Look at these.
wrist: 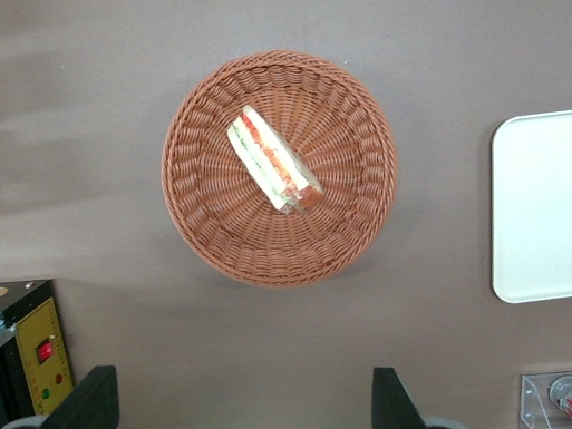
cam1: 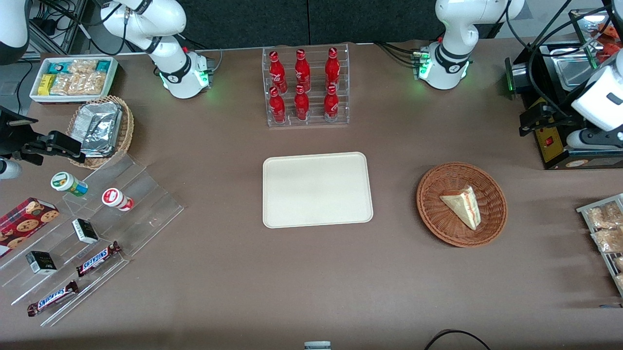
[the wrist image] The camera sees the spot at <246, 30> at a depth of 22.2 inches.
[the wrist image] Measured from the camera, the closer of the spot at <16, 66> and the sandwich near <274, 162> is the sandwich near <274, 162>.
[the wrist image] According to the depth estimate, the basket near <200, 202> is 23.2 inches from the camera.
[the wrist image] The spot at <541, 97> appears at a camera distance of 23.0 inches.
